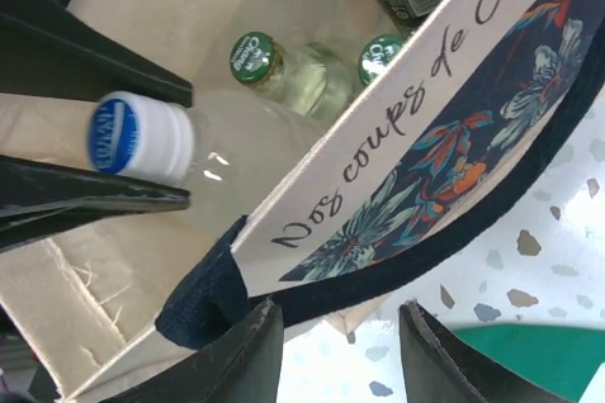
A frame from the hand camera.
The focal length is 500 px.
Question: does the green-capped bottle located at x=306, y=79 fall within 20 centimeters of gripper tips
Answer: yes

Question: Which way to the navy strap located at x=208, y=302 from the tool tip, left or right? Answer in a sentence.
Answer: That's left.

